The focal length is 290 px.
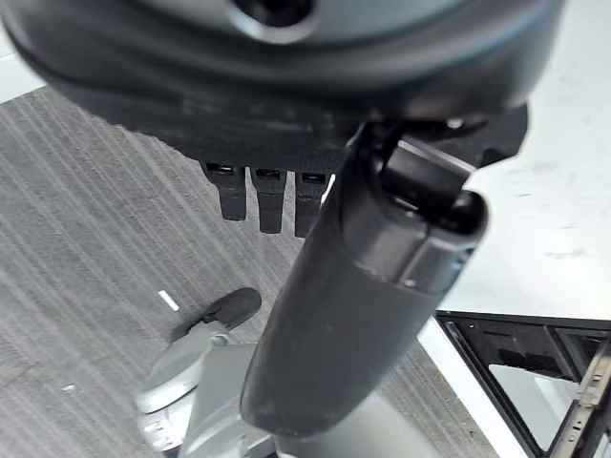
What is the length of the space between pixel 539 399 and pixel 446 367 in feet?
0.826

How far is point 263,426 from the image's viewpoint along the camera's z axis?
87mm

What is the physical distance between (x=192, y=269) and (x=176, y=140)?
634 millimetres

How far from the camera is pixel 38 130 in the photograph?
0.568 m

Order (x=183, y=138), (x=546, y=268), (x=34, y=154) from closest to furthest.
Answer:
(x=183, y=138), (x=546, y=268), (x=34, y=154)

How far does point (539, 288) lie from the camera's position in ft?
1.492

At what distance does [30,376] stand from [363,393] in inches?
28.82

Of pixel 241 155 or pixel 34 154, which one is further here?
pixel 34 154

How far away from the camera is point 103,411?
0.559 metres

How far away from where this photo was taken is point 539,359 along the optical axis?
548mm

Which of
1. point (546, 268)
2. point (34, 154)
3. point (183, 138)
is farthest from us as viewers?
point (34, 154)

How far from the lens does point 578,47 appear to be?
0.260 meters

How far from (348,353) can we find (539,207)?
426mm

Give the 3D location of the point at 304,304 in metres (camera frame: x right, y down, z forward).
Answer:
(-0.003, 0.015, 0.066)

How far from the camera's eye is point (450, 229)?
0.176 feet

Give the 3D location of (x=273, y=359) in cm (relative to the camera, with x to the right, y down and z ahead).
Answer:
(-1.2, 3.0, 7.4)

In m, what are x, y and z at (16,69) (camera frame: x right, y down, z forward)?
(-0.543, -0.310, 0.508)

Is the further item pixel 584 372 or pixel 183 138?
pixel 584 372

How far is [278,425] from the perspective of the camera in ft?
0.277

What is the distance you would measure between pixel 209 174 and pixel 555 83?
355mm

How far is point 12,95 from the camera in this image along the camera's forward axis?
1.792 ft

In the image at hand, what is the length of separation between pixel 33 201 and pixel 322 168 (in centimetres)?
72.4

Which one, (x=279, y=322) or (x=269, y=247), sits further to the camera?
(x=269, y=247)
